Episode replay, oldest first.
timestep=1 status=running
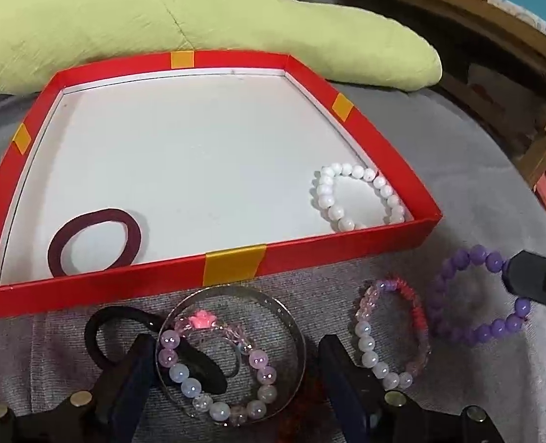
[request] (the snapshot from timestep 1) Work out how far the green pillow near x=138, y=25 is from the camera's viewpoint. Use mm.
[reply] About 242mm.
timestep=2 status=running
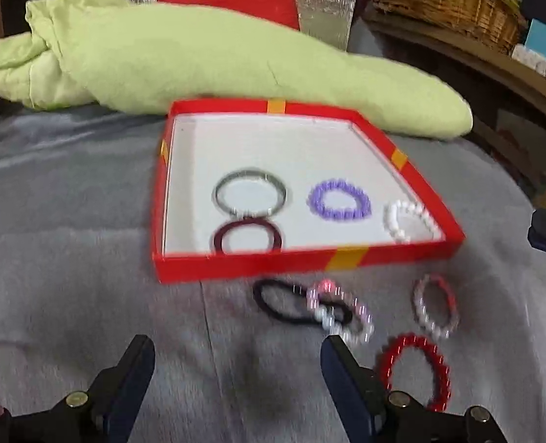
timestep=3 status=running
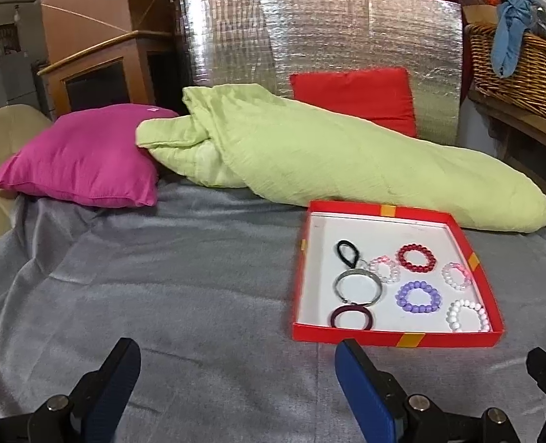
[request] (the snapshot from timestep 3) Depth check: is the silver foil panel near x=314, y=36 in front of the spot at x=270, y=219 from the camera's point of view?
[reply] No.
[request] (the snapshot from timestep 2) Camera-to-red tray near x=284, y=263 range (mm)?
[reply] 206mm.
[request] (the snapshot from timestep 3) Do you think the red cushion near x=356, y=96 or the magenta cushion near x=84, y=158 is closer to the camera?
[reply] That's the magenta cushion.
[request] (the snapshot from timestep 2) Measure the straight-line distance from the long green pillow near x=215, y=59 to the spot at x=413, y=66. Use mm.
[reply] That's roughly 995mm.
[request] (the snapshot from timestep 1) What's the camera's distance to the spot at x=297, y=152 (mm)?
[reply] About 219mm.
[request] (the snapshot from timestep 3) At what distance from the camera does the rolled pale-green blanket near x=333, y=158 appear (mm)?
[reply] Roughly 492mm from the viewpoint.
